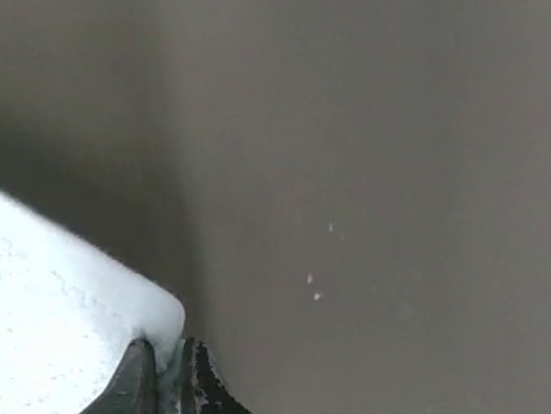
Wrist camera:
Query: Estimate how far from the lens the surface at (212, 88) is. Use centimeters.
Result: 17.4 cm
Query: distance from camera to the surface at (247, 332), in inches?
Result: 7.1 in
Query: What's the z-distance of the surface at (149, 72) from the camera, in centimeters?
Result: 17.3 cm
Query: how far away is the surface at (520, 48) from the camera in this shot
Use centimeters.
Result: 17.8 cm
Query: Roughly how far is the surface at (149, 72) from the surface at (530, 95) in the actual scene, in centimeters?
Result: 9.9 cm
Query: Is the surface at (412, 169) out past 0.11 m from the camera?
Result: yes
